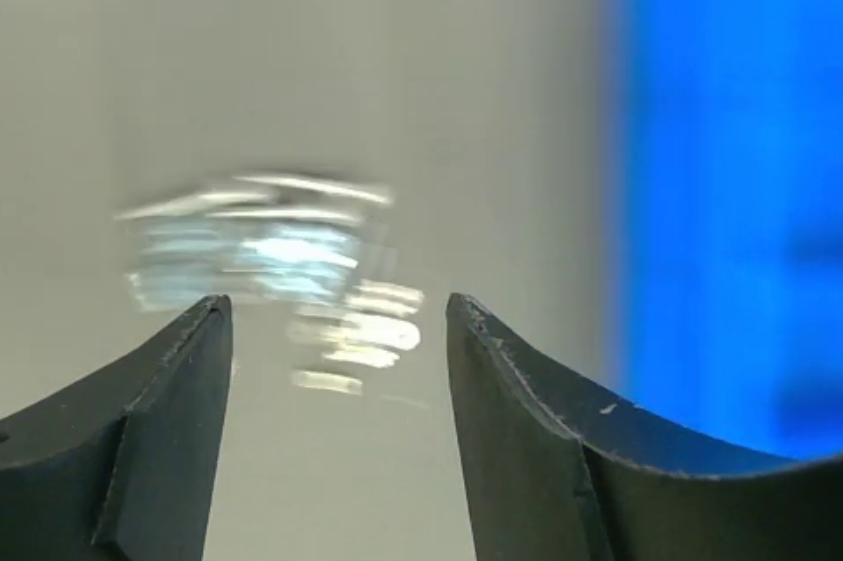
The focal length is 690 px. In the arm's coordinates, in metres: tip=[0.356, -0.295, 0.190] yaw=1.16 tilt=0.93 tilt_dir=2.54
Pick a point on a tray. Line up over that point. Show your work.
Tray: at (761, 155)
Going straight down, the gripper lands at: (254, 278)
Offset right in the image ≈ 0.198 m
Offset up in the image ≈ 0.051 m
Image right, in the arm's axes = (cos(yaw), sin(yaw)) = (cos(1.16), sin(1.16)) = (0.399, 0.917)
Image up, in the arm's axes = (-sin(yaw), cos(yaw)) = (-0.917, 0.399)
Move = offset right × image right + offset up × image up = 0.198 × (0.399, 0.917) + 0.051 × (-0.917, 0.399) = (0.032, 0.202) m
New position = tip + move = (0.356, -0.295) + (0.032, 0.202) = (0.388, -0.093) m
Length of the move = √(0.032² + 0.202²) = 0.205 m
Already lined up (within 0.02 m)? 0.205 ≥ 0.02, so no
